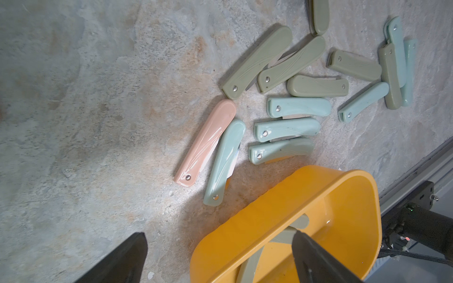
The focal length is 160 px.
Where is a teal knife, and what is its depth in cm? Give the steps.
Position in the image: (224, 161)
Edge pixels: (211, 206), (237, 118)
Apparent size = sqrt((237 - 211)^2 + (206 - 118)^2) = 92 px
Physical size: about 9.5 cm
Distance from the camera = focal length * physical size / apparent size = 160 * 9.5 / 92 = 16.5 cm
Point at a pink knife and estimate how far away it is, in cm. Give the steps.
Position in the image: (206, 142)
Edge pixels: (180, 184), (231, 100)
Apparent size = sqrt((231 - 180)^2 + (184 - 100)^2) = 98 px
Physical size: about 9.6 cm
Distance from the camera = focal length * physical size / apparent size = 160 * 9.6 / 98 = 15.7 cm
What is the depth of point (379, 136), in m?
0.275
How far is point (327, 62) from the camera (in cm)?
20.5
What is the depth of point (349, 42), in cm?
21.2
